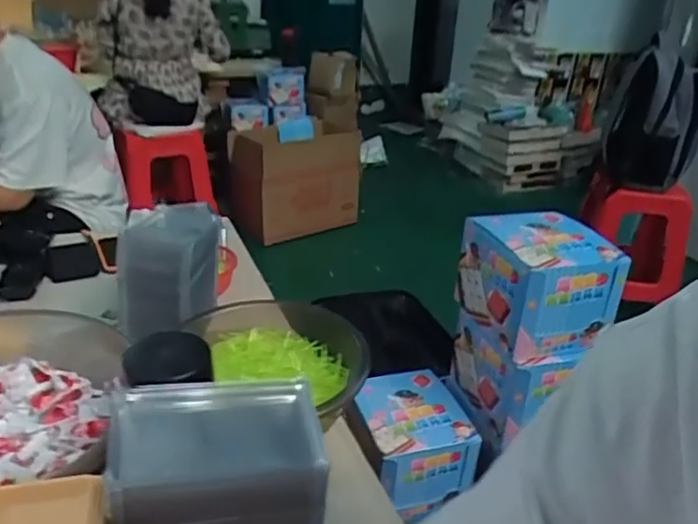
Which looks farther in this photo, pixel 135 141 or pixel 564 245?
pixel 135 141

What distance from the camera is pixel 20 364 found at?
65.7 cm

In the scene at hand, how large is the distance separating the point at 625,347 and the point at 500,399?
59.2 cm

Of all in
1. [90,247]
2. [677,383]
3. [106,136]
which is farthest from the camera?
[106,136]

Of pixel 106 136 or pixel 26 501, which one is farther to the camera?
pixel 106 136

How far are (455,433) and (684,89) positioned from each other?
2.117 metres

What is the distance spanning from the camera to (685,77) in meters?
2.417

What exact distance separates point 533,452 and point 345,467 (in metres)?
0.383

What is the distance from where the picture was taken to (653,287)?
2354mm

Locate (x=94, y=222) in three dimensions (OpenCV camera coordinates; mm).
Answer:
(-742, -116, 1799)

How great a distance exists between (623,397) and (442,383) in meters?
0.706

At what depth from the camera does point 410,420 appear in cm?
86.9

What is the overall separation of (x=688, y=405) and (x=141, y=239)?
567mm

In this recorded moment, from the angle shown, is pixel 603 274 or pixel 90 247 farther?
pixel 90 247

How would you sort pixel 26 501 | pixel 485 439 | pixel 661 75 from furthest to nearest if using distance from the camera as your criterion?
pixel 661 75
pixel 485 439
pixel 26 501

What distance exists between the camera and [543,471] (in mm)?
308

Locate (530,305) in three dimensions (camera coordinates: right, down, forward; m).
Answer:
(0.225, 0.054, 0.767)

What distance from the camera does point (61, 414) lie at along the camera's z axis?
60.4 centimetres

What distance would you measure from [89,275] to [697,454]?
90.8 cm

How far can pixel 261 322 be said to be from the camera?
76.9 cm

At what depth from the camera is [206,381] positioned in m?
0.454

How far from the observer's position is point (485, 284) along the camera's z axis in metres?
0.857

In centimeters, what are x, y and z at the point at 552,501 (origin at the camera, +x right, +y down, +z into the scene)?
(9.9, 11.7, 30.2)
